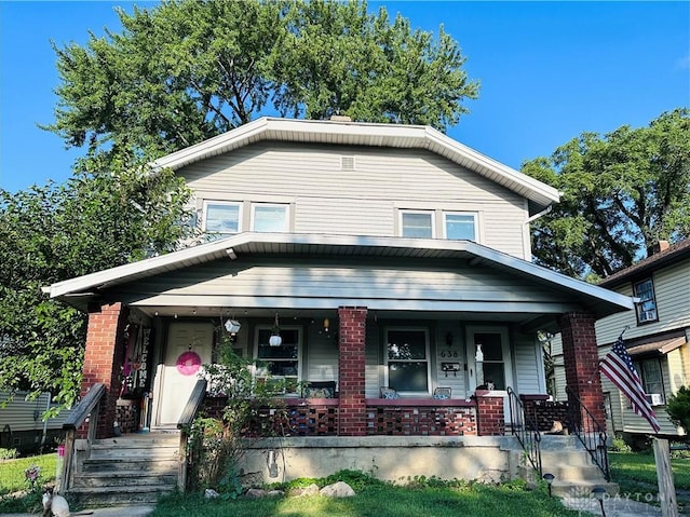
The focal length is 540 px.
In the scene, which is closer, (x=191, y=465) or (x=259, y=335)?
(x=191, y=465)

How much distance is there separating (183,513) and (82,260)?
19.9ft

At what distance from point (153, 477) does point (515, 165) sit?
2605 cm

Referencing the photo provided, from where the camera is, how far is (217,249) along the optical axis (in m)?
8.69

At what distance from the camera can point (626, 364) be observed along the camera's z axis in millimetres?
8747

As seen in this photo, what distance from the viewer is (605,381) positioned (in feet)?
67.9

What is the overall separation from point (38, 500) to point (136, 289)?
329 cm

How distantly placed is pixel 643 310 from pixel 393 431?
44.9ft

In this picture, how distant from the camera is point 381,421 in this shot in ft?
28.5

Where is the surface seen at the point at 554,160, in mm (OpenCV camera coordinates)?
(11053, -5184, 28417)

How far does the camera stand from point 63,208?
11.3 metres

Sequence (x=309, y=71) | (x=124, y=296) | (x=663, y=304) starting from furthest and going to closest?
(x=309, y=71), (x=663, y=304), (x=124, y=296)

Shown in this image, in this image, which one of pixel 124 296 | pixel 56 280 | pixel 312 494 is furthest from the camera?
pixel 56 280

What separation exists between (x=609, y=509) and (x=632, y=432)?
1306 cm

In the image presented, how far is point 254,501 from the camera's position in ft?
23.3

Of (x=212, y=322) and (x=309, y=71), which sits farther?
(x=309, y=71)

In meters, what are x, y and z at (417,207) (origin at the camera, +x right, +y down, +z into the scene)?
(1.63, -1.15, 12.17)

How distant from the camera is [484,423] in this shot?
8.67 m

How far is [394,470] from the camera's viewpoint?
827 centimetres

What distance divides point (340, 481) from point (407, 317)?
4.19 metres

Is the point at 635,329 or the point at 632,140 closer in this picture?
the point at 635,329

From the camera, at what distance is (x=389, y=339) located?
11392mm

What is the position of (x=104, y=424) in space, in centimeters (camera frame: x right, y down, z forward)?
(-375, 259, 839)
